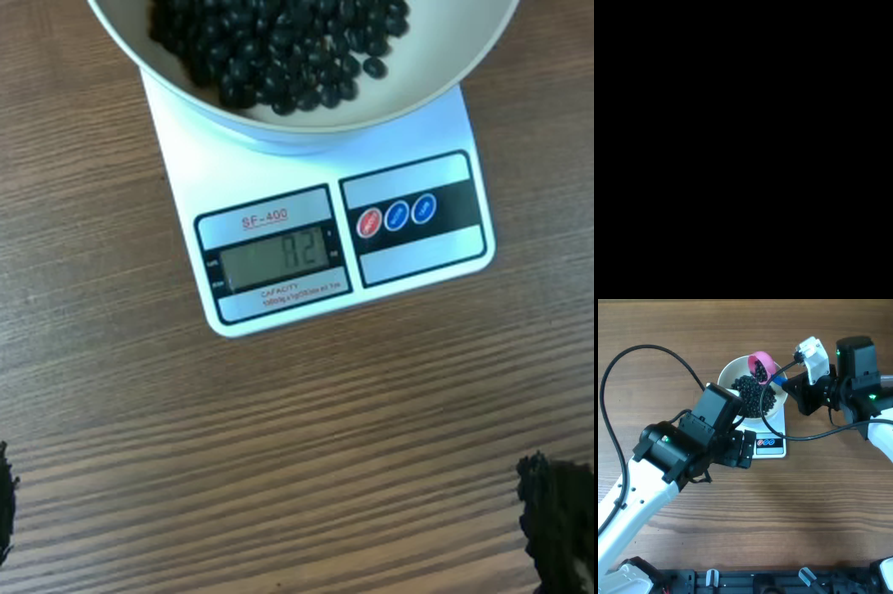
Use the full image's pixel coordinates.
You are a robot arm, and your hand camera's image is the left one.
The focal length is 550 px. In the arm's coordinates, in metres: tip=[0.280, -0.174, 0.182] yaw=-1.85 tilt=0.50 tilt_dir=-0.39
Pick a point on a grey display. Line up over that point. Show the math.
Grey display: at (277, 257)
Going straight down, the gripper lands at: (255, 368)
Error right in the image ≈ 0.010 m
Error up in the image ≈ 0.056 m
Image right, in the arm's axes = (cos(yaw), sin(yaw)) = (cos(-1.85), sin(-1.85)) = (-0.276, -0.961)
Image up, in the arm's axes = (-sin(yaw), cos(yaw)) = (0.961, -0.276)
Move = error right × image right + error up × image up = 0.010 × (-0.276, -0.961) + 0.056 × (0.961, -0.276) = (0.051, -0.025) m
Target = tip + move = (0.280, -0.174) + (0.051, -0.025) = (0.331, -0.199) m
Length of the move = √(0.051² + (-0.025)²) = 0.057 m
Lined up before the move (within 0.02 m)? 0.057 ≥ 0.02, so no
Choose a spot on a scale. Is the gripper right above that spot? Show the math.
Scale: at (416, 263)
Going straight down, the gripper lands at: (255, 368)
Error right in the image ≈ 0.081 m
Error up in the image ≈ 0.054 m
Image right, in the arm's axes = (cos(yaw), sin(yaw)) = (cos(-1.85), sin(-1.85)) = (-0.276, -0.961)
Image up, in the arm's axes = (-sin(yaw), cos(yaw)) = (0.961, -0.276)
Move = error right × image right + error up × image up = 0.081 × (-0.276, -0.961) + 0.054 × (0.961, -0.276) = (0.030, -0.093) m
Target = tip + move = (0.280, -0.174) + (0.030, -0.093) = (0.310, -0.267) m
Length of the move = √(0.030² + (-0.093)²) = 0.098 m
Lined up (within 0.02 m)? 0.098 ≥ 0.02, so no
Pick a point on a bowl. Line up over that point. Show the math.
Bowl: at (459, 60)
Going straight down, the gripper lands at: (255, 368)
Error right in the image ≈ 0.073 m
Error up in the image ≈ 0.124 m
Image right, in the arm's axes = (cos(yaw), sin(yaw)) = (cos(-1.85), sin(-1.85)) = (-0.276, -0.961)
Image up, in the arm's axes = (-sin(yaw), cos(yaw)) = (0.961, -0.276)
Move = error right × image right + error up × image up = 0.073 × (-0.276, -0.961) + 0.124 × (0.961, -0.276) = (0.099, -0.104) m
Target = tip + move = (0.280, -0.174) + (0.099, -0.104) = (0.379, -0.278) m
Length of the move = √(0.099² + (-0.104)²) = 0.144 m
Lined up before the move (within 0.02 m)? 0.144 ≥ 0.02, so no
